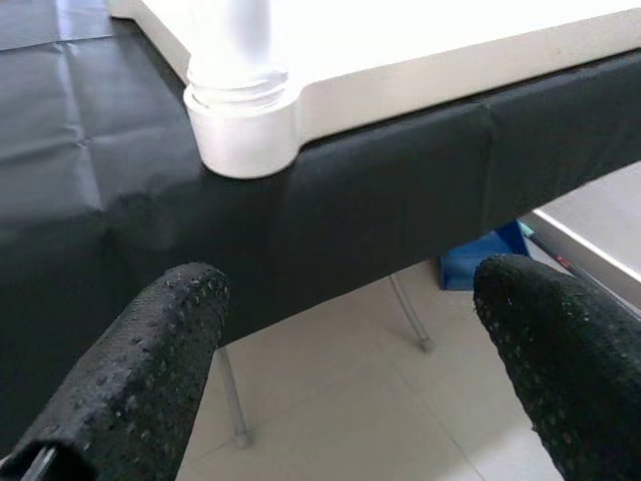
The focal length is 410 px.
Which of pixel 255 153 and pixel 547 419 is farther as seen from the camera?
pixel 255 153

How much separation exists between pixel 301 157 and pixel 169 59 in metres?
0.173

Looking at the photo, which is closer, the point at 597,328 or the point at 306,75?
the point at 597,328

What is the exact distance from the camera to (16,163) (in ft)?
0.735

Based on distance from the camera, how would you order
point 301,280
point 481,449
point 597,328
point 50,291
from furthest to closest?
point 481,449 > point 301,280 > point 50,291 > point 597,328

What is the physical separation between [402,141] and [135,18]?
0.325m

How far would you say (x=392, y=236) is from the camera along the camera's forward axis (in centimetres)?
28.7

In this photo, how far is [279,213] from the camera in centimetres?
23.6

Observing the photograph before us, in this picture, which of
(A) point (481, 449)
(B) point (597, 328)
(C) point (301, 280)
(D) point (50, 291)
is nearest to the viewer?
(B) point (597, 328)

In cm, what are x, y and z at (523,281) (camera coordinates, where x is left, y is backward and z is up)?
(-4.1, -8.5, -0.8)

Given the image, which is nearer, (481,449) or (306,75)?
(306,75)

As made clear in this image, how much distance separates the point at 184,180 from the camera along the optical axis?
0.699ft

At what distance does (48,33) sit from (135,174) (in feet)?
0.958

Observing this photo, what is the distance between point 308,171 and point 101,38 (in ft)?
0.957

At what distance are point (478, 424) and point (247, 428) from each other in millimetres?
466

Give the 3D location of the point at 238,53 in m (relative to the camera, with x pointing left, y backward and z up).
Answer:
(0.040, -0.190, 0.087)

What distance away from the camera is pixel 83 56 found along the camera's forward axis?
350mm

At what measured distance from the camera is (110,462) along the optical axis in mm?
54

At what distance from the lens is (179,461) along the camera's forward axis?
2.80 inches

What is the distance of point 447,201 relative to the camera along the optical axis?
0.974 feet

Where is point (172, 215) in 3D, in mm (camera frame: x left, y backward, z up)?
(78, -211, 13)

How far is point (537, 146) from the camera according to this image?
12.37 inches

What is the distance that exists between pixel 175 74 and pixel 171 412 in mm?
311
